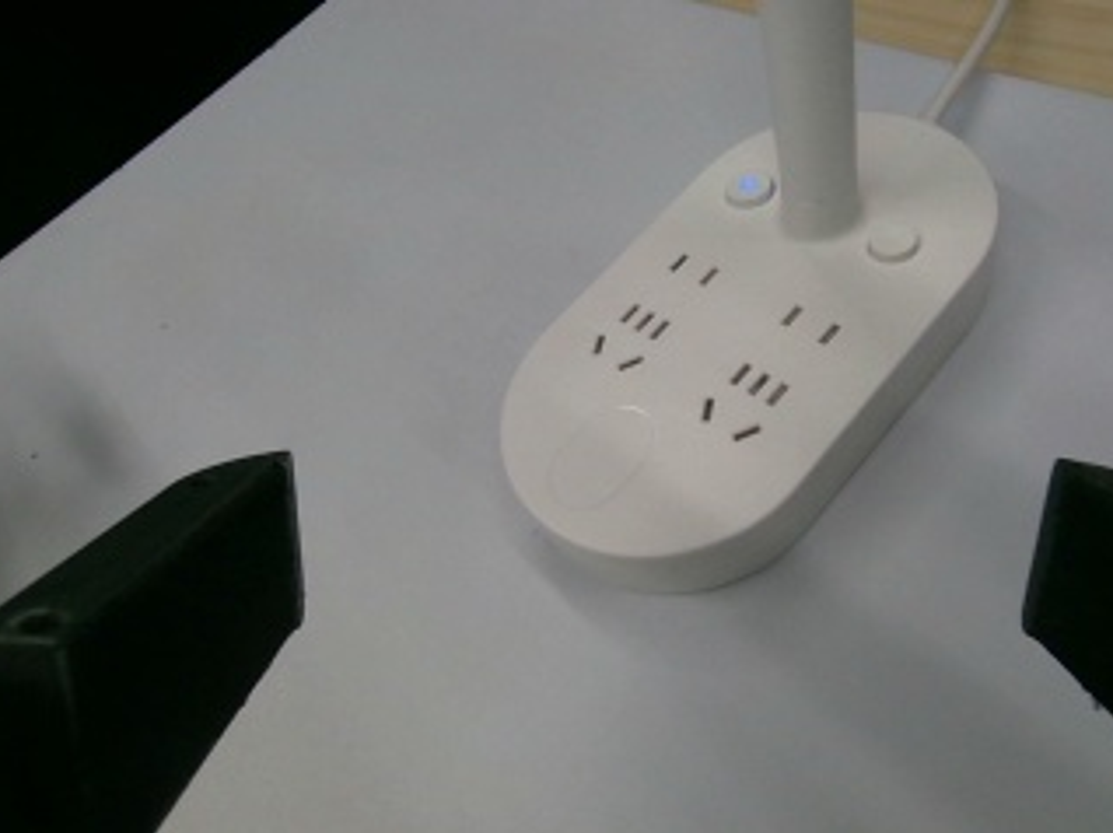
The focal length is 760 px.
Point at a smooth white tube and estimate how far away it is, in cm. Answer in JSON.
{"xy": [827, 169], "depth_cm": 21.1}
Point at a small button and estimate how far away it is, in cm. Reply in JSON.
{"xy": [750, 187], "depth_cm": 25.0}
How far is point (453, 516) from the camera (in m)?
0.26
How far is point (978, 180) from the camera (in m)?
0.23
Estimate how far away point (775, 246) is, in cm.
23.6
